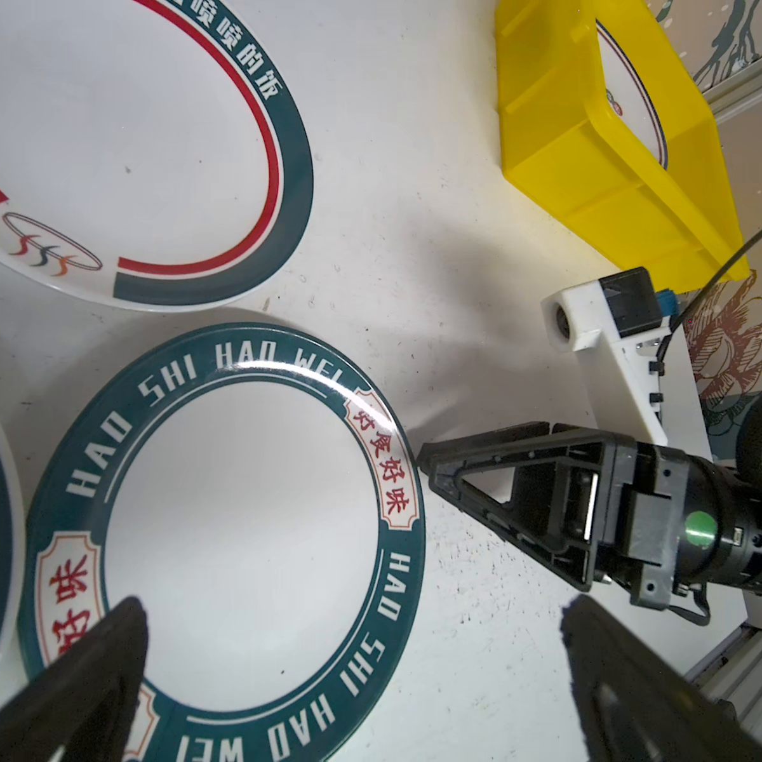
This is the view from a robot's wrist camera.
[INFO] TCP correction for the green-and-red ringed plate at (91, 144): 0.115 m left, 0.087 m up.
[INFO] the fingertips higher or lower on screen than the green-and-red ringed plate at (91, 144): Lower.
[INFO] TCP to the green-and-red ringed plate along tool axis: 0.154 m.
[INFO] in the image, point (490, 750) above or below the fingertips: Below.
